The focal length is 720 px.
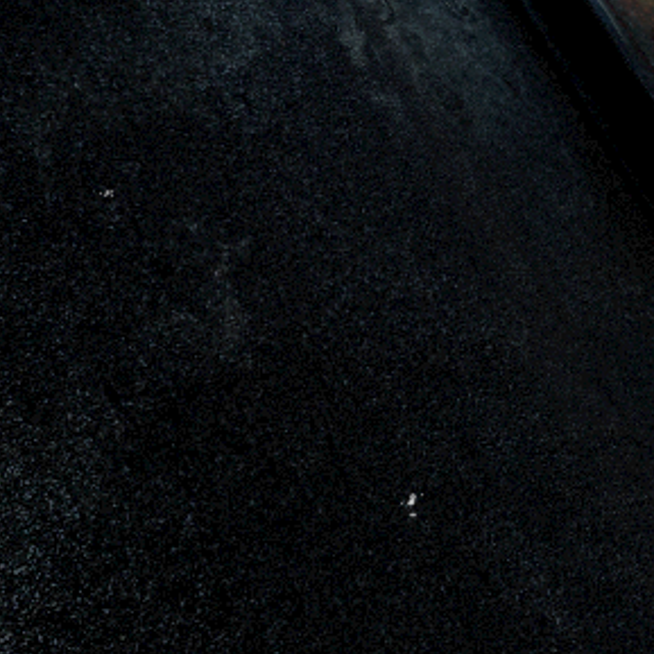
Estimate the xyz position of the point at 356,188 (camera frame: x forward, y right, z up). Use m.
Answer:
(3.29, 0.16, 0.55)

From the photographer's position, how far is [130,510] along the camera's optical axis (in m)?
1.99

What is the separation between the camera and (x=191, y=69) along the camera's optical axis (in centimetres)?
326

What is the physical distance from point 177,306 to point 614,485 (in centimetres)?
187

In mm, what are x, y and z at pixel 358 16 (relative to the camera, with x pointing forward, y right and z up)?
(4167, 218, 1547)

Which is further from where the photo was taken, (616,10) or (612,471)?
(616,10)

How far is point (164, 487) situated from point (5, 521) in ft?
1.28

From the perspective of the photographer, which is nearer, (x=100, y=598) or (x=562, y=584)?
(x=100, y=598)

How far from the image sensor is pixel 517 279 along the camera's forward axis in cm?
344

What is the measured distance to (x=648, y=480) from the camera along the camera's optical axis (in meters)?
2.99

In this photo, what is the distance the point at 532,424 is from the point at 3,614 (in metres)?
1.99

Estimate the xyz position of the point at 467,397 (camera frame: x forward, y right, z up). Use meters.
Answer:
(2.81, 0.56, -0.29)

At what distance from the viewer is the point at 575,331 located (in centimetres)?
341

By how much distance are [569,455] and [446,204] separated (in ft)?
4.41

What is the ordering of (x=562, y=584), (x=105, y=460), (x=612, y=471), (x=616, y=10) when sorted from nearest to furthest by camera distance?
1. (x=105, y=460)
2. (x=562, y=584)
3. (x=612, y=471)
4. (x=616, y=10)

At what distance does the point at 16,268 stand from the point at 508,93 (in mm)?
3168

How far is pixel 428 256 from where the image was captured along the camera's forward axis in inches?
127

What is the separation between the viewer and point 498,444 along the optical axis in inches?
107

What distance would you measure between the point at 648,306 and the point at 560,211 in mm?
713

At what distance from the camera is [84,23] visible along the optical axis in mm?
3132

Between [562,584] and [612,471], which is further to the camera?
[612,471]

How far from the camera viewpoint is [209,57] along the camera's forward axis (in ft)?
11.0

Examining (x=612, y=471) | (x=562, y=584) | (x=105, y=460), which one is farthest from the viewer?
(x=612, y=471)
